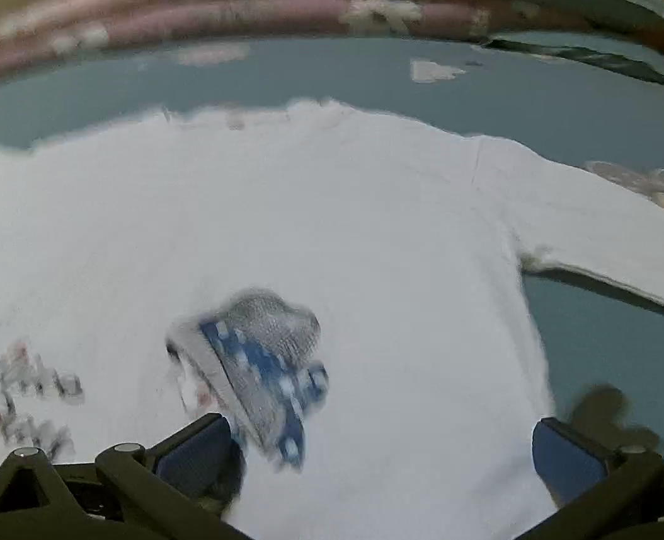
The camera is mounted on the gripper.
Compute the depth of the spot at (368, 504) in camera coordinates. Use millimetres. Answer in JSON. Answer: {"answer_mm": 126}
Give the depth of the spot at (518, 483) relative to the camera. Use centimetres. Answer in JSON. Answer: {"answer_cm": 12.4}
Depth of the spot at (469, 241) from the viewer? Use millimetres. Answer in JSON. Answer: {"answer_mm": 228}
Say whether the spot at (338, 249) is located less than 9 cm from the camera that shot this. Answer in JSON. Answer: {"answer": false}
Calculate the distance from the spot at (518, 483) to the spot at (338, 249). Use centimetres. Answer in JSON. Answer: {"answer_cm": 14.1}
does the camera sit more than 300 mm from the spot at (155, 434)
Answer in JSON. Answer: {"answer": false}
